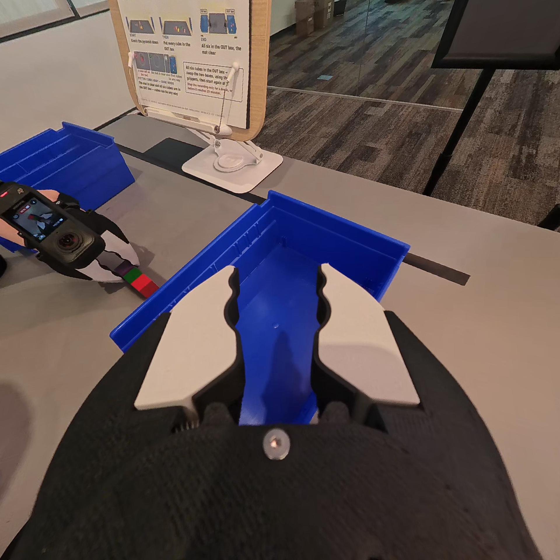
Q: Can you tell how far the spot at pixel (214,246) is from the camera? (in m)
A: 0.31 m.
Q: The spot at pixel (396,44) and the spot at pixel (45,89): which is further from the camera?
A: The spot at pixel (396,44).
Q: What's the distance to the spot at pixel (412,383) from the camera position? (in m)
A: 0.07 m.
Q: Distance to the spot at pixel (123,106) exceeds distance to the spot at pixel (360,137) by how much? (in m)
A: 0.66 m.
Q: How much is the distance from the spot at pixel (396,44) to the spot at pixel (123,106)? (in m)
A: 3.51 m.
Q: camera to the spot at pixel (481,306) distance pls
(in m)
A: 0.33 m.
